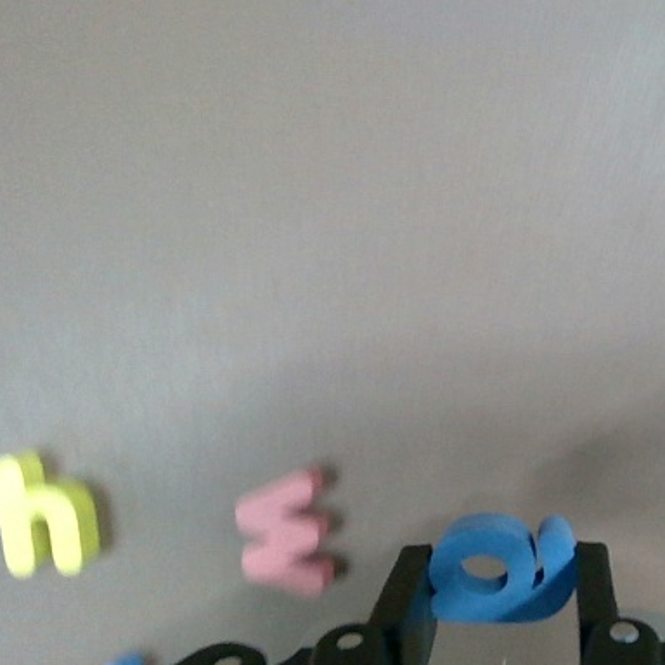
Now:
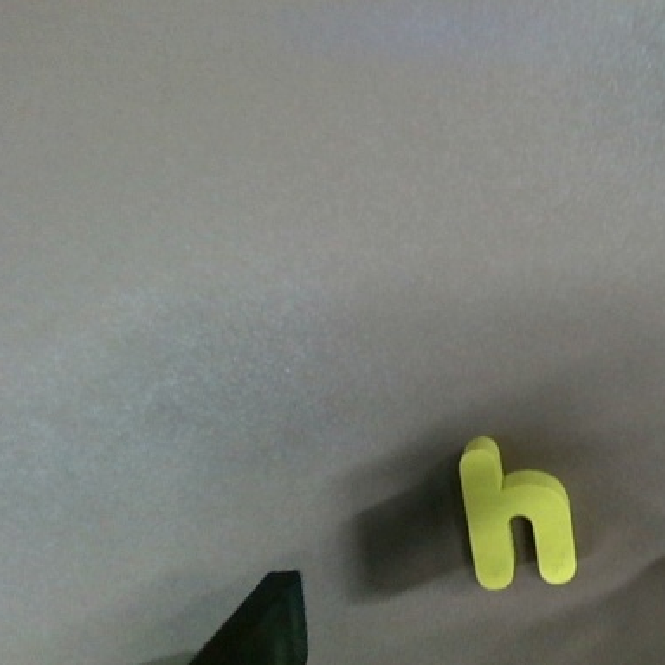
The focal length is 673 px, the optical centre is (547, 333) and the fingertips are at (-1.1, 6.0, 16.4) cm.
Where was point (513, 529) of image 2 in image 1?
[33, 526]
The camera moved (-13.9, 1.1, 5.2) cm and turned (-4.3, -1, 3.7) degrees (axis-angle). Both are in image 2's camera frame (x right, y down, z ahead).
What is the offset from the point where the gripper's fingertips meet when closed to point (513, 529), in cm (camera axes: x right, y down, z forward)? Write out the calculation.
Match in image 1: (33, 526)
Lens distortion: small
Corrected for the turn = (33, 526) rotated by (4.3, 1, -3.7) degrees = (73, 501)
Parallax in x = 73 - 513 = -440 px
Pixels from centre = 73 - 547 = -474 px
Depth = (focal length * move right - pixels from centre * move ahead) / parallax = (673 * (-13.9) - (-474) * 5.2) / (-440) = (-9354.7 - (-2464.8)) / (-440) = -6889.9 / (-440) = 15.7 cm
Right of the camera = (x - centre x) * depth / focal length = (513 - 547) * 15.7 / 673 = -0.8 cm
Down from the camera = (y - centre y) * depth / focal length = (529 - 333) * 15.7 / 673 = 4.6 cm
Offset = (right, down, depth) - fingertips = (-0.8, 4.6, 15.7) - (-1.1, 6.0, 16.4) = (0.3, -1.4, -0.7) cm
Between the fingers? maybe
